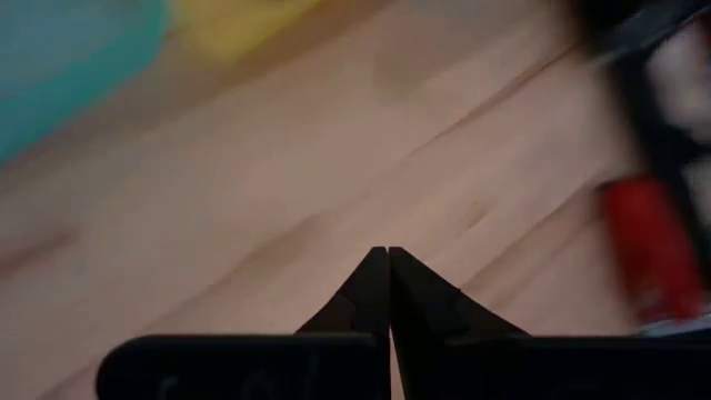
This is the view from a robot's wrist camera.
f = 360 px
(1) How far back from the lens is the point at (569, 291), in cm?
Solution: 40 cm
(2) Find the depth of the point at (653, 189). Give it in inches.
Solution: 16 in
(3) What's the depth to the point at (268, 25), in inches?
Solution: 11 in
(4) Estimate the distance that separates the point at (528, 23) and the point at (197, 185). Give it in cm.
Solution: 36 cm
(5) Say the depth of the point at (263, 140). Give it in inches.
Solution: 11 in
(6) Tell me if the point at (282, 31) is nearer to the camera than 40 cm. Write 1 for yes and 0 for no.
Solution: 1
